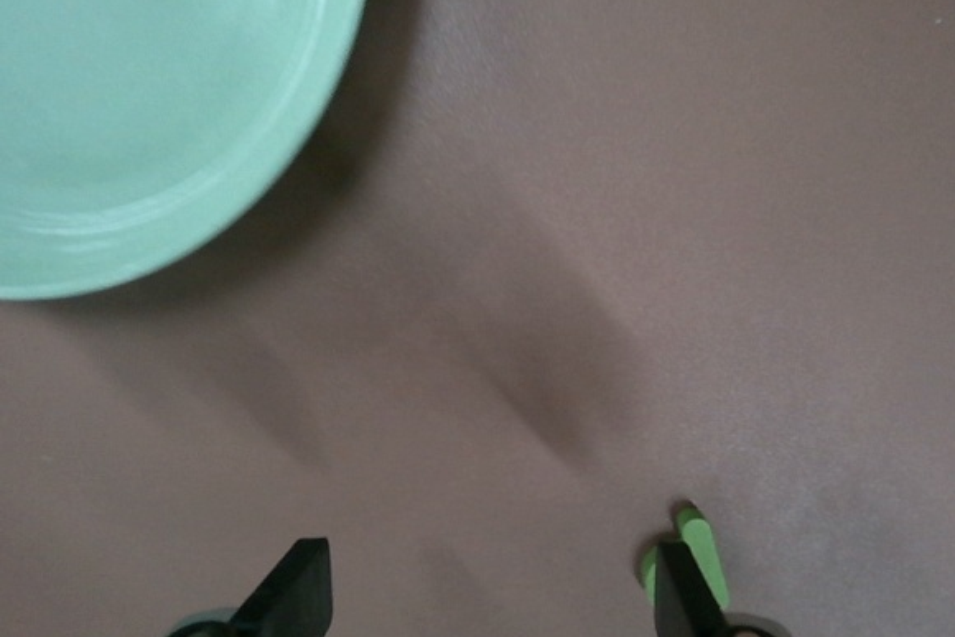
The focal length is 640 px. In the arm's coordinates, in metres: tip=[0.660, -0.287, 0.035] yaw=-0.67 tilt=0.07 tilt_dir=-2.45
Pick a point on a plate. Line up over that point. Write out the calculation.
Plate: at (170, 68)
Spot straight below the gripper: (501, 518)
Offset right in the picture ≈ -0.088 m
Offset up in the picture ≈ 0.137 m
Picture right, in the arm's axes = (cos(yaw), sin(yaw)) = (cos(-0.67), sin(-0.67)) = (0.784, -0.621)
Picture up, in the arm's axes = (-sin(yaw), cos(yaw)) = (0.621, 0.784)
Move = offset right * picture right + offset up * picture up = -0.088 * (0.784, -0.621) + 0.137 * (0.621, 0.784) = (0.016, 0.162) m
Target = tip + move = (0.660, -0.287) + (0.016, 0.162) = (0.676, -0.125) m
Length of the move = sqrt(0.016^2 + 0.162^2) = 0.163 m
Already lined up (within 0.02 m)? 0.163 >= 0.02, so no
